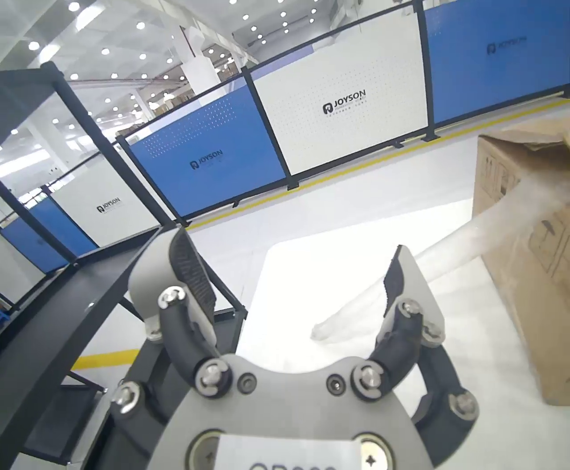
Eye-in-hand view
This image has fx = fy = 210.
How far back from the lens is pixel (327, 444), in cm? 4.7 centimetres
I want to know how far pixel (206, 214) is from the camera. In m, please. 2.656 metres
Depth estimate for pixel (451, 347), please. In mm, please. 226 millimetres
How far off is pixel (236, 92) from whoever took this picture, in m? 1.825 metres
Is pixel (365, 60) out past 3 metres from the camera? no
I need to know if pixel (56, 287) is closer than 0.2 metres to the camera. no
